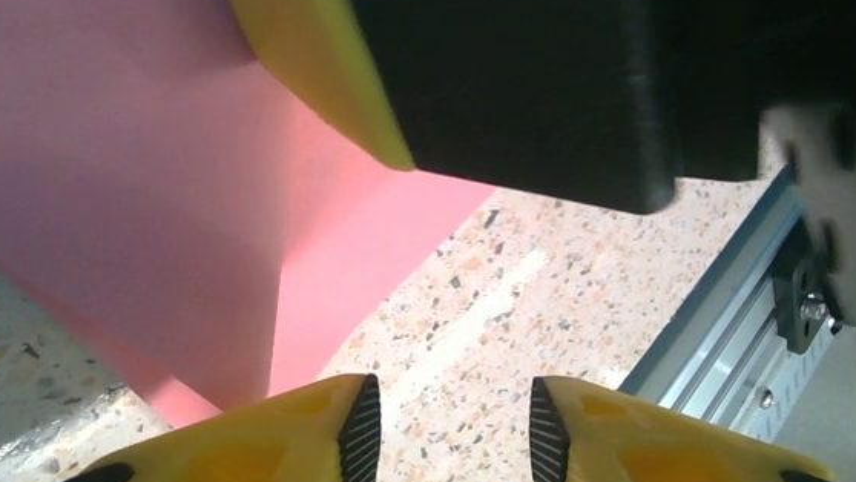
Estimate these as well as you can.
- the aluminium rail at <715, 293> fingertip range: 191 mm
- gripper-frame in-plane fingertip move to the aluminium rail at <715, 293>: right by 109 mm and down by 81 mm
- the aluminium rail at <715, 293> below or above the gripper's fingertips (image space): above
